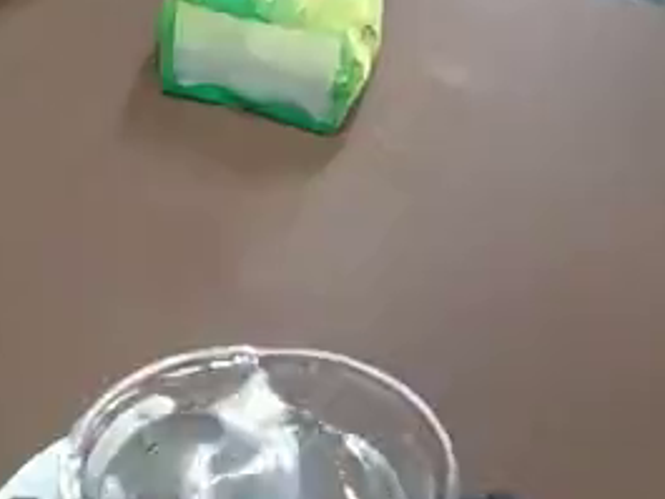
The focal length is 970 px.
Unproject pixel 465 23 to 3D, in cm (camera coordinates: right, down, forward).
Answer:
(8.7, -14.8, 63.4)

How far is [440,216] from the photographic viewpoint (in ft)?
1.585

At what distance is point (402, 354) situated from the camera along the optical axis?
0.411 meters

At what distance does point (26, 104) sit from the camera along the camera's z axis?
0.473 m

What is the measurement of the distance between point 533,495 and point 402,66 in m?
0.290

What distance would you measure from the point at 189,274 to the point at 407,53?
242 millimetres

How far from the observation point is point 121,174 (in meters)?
0.450

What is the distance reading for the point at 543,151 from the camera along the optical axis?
54.6 cm

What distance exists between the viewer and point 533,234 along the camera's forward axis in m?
0.490

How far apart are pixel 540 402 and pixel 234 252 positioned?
0.482 feet

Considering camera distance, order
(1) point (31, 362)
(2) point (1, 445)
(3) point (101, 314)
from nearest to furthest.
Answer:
1. (2) point (1, 445)
2. (1) point (31, 362)
3. (3) point (101, 314)

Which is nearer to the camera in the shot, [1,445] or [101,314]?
[1,445]

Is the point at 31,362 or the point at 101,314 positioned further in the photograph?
the point at 101,314

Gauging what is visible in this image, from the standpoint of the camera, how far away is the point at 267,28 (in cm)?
47.7

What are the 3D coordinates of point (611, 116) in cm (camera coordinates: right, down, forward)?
(17.0, -8.1, 59.1)

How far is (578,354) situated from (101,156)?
0.237 metres

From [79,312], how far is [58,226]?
49 mm

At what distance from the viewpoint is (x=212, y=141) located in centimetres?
48.5

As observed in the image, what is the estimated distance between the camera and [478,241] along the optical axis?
0.475 metres

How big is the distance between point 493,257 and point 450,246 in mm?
22

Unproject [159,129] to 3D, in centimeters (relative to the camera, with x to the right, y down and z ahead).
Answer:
(-8.6, -6.0, 48.2)

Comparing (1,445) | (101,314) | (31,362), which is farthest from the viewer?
(101,314)
